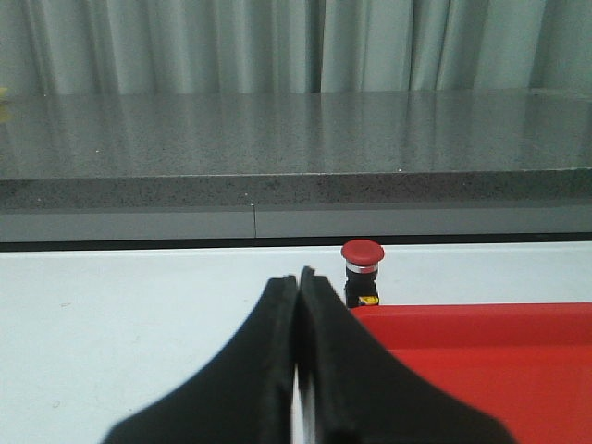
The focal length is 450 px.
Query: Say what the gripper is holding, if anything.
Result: The gripper does not appear to be holding anything.
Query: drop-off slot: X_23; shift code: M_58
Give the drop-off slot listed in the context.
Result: The drop-off slot is X_23.
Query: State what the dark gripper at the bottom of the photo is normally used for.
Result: It is normally used for grasping and moving objects.
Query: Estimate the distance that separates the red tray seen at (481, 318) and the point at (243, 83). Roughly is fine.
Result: Roughly 35 in in a straight line.
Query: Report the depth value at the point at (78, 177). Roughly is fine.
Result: It's 21 in away.
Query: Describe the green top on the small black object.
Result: The top is red, not green.
